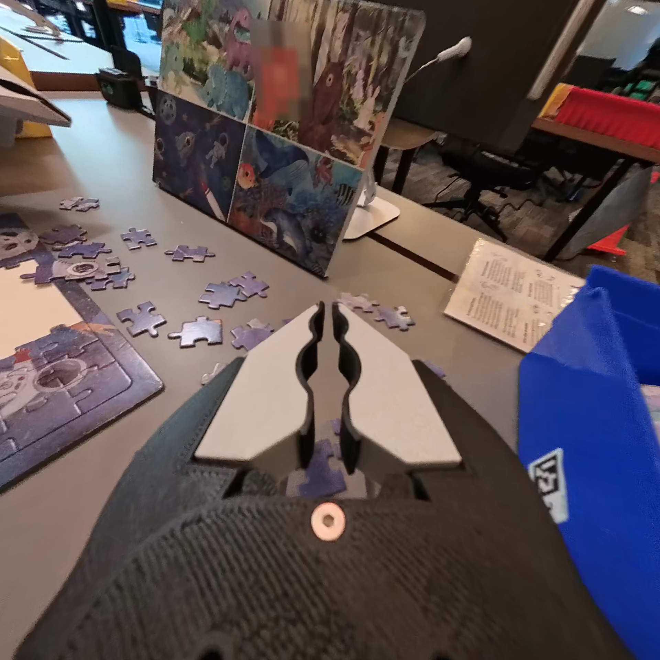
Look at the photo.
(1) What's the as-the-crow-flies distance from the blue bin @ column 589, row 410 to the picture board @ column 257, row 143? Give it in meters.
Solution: about 0.363 meters
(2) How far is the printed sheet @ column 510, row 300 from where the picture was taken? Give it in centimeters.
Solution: about 33.5 centimeters
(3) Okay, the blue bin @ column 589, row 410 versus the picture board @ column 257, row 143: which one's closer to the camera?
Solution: the blue bin
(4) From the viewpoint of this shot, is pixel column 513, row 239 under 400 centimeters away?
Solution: yes
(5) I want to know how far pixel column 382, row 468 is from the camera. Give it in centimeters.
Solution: about 6.9 centimeters
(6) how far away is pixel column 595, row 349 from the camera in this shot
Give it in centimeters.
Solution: about 16.1 centimeters
